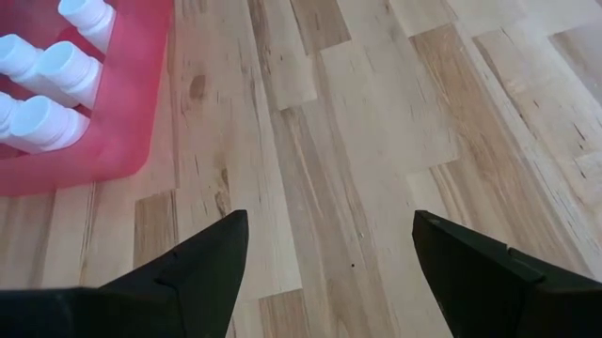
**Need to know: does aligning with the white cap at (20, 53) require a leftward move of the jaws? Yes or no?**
yes

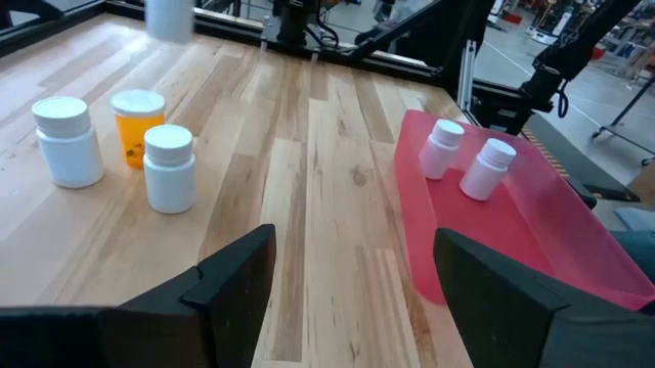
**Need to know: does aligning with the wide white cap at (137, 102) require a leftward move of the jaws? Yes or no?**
yes

